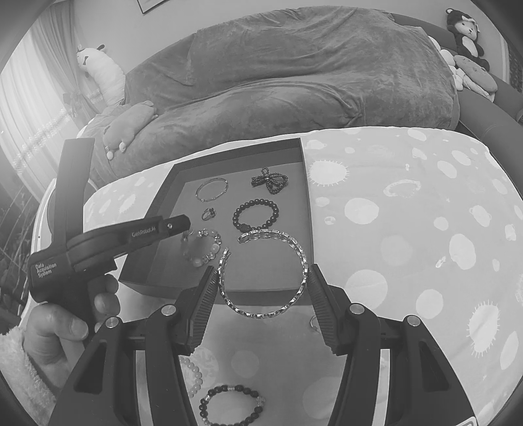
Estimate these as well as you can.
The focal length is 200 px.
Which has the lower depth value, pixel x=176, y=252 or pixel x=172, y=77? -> Pixel x=176, y=252.
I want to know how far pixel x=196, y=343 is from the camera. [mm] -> 71 mm.
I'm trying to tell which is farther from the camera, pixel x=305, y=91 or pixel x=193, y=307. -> Pixel x=305, y=91.
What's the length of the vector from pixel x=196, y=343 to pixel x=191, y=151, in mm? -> 927 mm.
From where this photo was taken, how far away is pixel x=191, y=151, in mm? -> 862 mm.
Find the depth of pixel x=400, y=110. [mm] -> 625 mm.
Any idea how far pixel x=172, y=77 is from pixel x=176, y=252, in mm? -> 1401 mm.
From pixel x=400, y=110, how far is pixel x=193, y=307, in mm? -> 973 mm.
